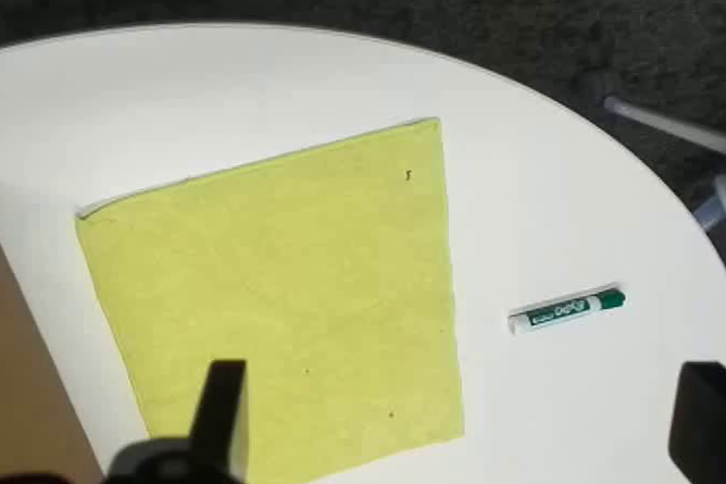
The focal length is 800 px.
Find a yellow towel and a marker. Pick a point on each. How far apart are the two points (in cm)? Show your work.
Yellow towel: at (268, 263), depth ≈ 70.2 cm
Marker: at (543, 314), depth ≈ 79.7 cm
Gap in the image plane ≈ 27.4 cm
Depth gap = 79.7 - 70.2 = 9.5 cm
Straight-line distance = √(gap in the image plane² + depth gap²) = √(27.4² + 9.5²) = 29.0 cm
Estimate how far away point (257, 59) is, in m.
0.619
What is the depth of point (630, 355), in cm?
84.9
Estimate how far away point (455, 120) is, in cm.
67.7
